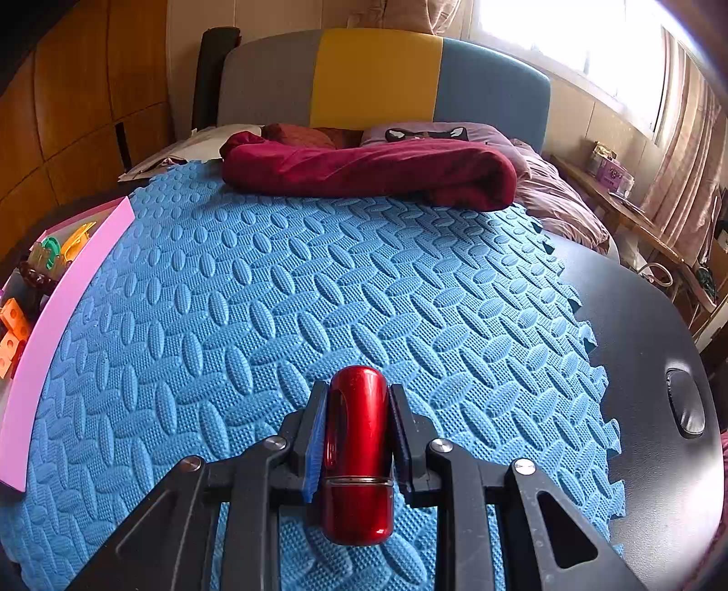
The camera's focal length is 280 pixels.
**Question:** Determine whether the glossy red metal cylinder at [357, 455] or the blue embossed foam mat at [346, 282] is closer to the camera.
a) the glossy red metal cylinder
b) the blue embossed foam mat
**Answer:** a

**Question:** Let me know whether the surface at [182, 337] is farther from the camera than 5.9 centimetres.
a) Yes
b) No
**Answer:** a

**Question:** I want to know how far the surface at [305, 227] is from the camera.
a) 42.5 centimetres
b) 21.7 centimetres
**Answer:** b

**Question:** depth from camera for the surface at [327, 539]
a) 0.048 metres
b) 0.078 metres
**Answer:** b

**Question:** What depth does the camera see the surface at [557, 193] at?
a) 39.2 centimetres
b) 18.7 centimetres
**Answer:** a

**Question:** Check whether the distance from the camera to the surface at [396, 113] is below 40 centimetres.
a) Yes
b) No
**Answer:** b

